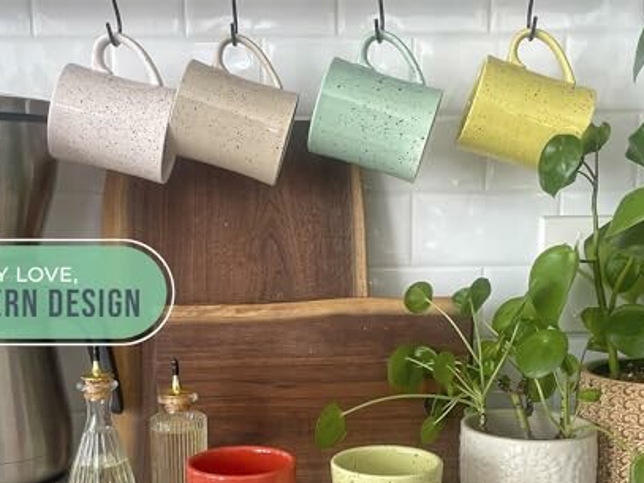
**width of the yellow hanging mug located at (522, 106)?**
3.5 in

**Estimate the distance that separates the mint green mug located at (374, 114) and the glass oil bottle located at (100, 475).**
14.6 in

**need width of the mint green mug located at (374, 114)**
3.9 in

**Depth to the glass oil bottle located at (100, 475), please.**
44.0 in

**depth from camera for the yellow hanging mug located at (522, 106)**
45.1 in

